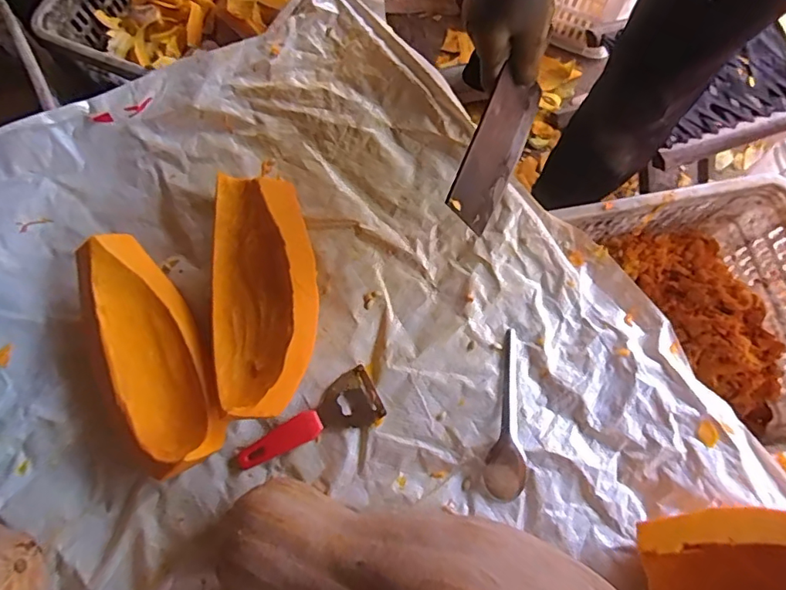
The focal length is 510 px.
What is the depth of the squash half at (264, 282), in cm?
53.5
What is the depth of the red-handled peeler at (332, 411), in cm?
51.9
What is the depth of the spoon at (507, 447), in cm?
52.4
